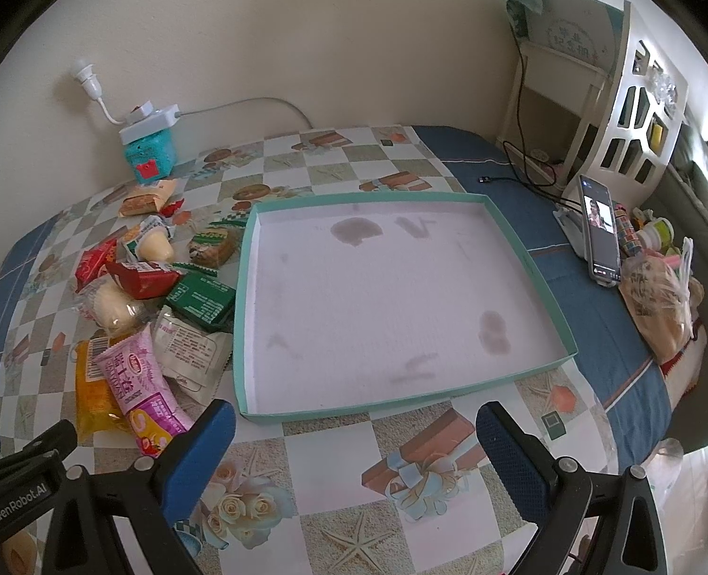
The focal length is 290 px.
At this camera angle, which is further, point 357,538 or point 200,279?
point 200,279

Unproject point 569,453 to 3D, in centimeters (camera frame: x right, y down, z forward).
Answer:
(18.7, 13.6, 16.7)

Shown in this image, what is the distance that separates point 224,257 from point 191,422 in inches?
6.88

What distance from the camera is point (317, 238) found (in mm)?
311

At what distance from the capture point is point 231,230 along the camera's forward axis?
0.295 m

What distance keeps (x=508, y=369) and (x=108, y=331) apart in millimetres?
369

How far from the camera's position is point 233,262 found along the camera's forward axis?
0.955 ft

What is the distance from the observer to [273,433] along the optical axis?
19.0 cm

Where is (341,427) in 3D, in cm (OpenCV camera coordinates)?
(-0.9, 10.2, 19.5)

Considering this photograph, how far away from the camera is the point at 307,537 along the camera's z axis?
0.138m

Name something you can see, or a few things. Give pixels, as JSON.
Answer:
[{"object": "tray", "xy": [249, 286]}]

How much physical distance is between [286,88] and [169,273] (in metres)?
0.407

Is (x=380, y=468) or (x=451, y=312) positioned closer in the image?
(x=380, y=468)

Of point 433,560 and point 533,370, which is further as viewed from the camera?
point 533,370

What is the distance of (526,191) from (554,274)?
7.74 inches

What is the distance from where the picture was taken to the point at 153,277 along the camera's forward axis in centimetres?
22.5

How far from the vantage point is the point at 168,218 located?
13.42 inches

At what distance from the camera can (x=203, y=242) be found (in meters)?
0.282
